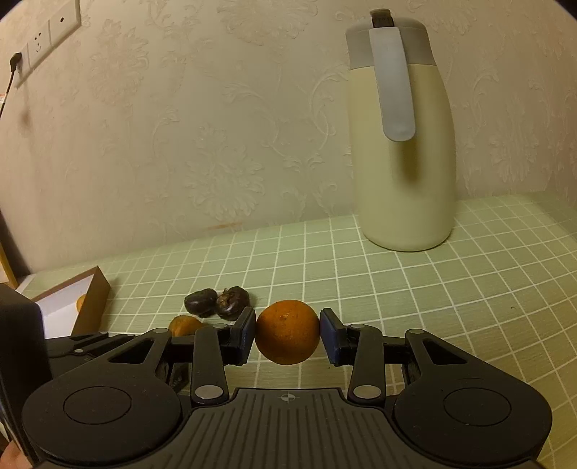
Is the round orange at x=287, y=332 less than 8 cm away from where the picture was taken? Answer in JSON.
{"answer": false}
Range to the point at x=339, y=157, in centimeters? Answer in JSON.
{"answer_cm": 38.8}
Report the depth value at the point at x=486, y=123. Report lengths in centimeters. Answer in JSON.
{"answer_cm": 32.3}
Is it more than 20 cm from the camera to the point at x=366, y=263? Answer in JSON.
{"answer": true}
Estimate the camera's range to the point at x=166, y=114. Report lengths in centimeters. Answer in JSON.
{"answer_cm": 35.9}
